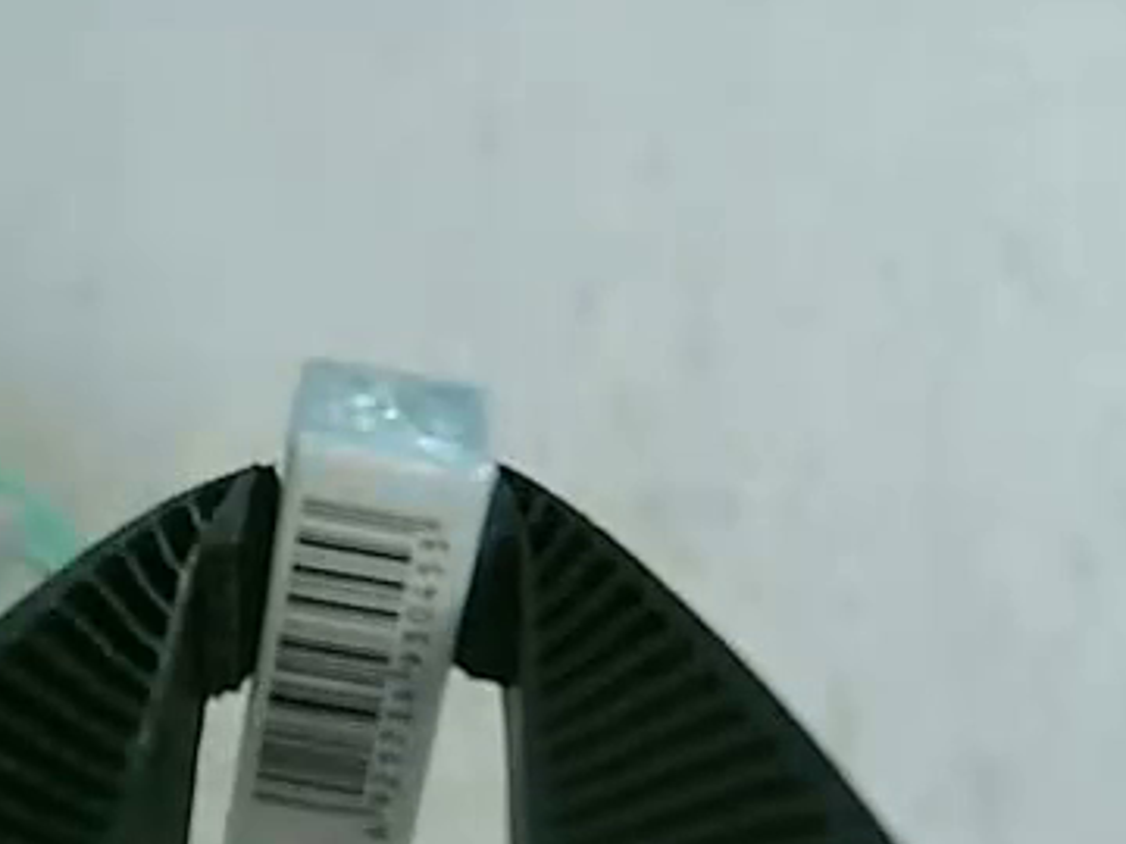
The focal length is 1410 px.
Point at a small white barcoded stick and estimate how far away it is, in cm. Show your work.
Location: (329, 692)
Endpoints: (255, 694), (437, 722)
Span in pixels = √((437 − 255)² + (722 − 694)²) = 184 px
True span ≈ 1.7 cm
Depth = focal length × true span / span in pixels = 1410 × 1.7 / 184 = 13.0 cm
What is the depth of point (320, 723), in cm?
13.4
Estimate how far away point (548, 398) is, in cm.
34.5
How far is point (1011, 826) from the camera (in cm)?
29.4
